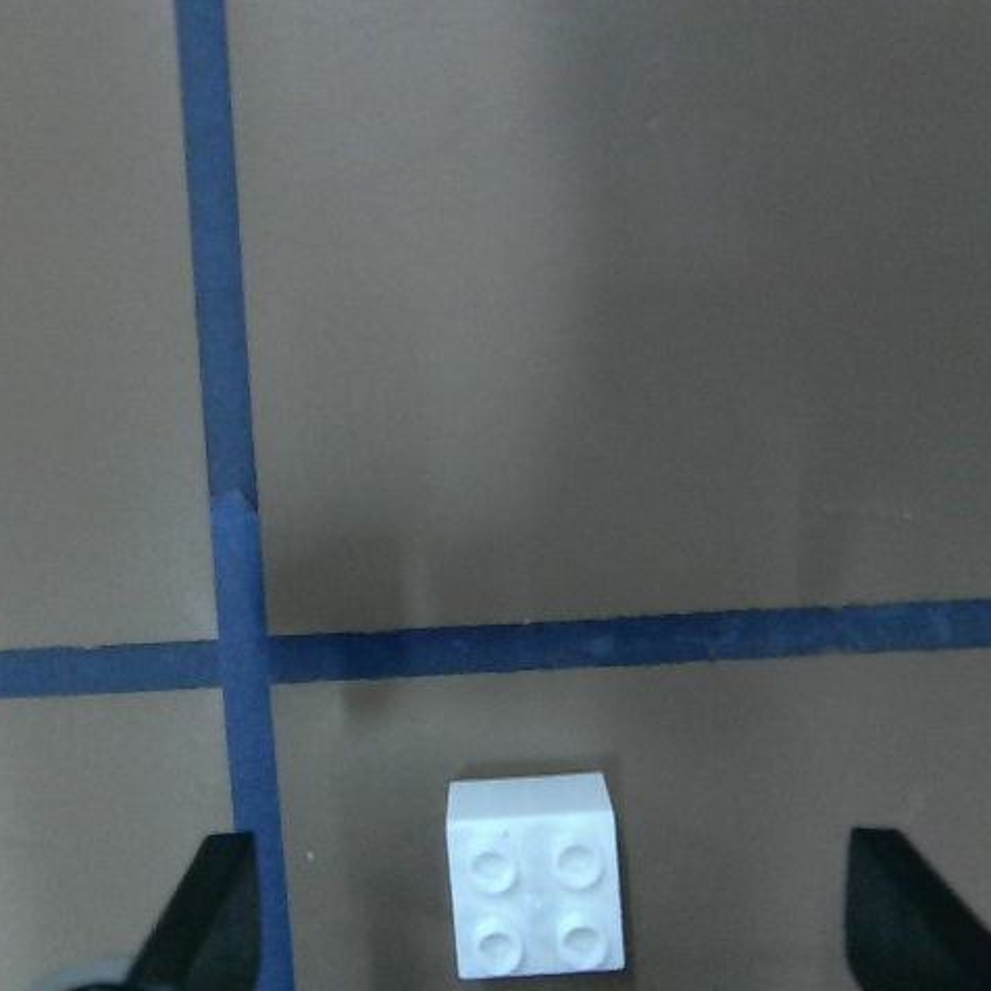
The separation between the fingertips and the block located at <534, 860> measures 2.7 cm.
